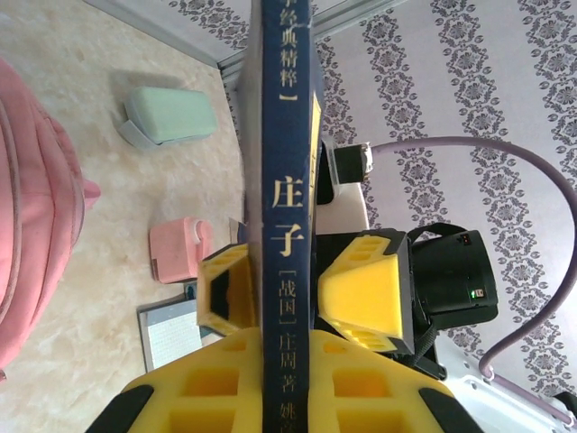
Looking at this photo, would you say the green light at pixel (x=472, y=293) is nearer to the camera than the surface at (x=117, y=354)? yes
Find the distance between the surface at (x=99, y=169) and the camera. 42.2 cm
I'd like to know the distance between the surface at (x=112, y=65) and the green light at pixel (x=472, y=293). 50.9 cm
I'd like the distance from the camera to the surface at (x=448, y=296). 25.5 cm
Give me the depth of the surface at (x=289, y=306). 6.5 cm
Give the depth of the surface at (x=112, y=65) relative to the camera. 48.2 cm
